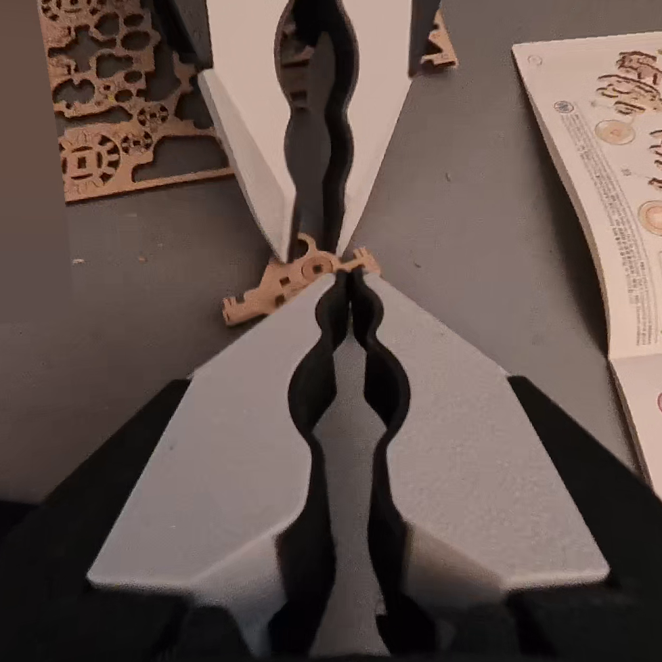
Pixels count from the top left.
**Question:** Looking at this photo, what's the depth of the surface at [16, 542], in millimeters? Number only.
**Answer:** 71

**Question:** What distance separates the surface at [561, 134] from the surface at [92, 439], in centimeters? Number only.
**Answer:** 20.6

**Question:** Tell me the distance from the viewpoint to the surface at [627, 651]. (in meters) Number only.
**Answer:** 0.057

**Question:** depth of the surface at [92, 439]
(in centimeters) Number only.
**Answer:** 18.5

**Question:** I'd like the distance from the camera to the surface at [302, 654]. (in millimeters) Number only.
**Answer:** 156

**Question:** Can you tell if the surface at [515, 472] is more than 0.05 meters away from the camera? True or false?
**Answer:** true

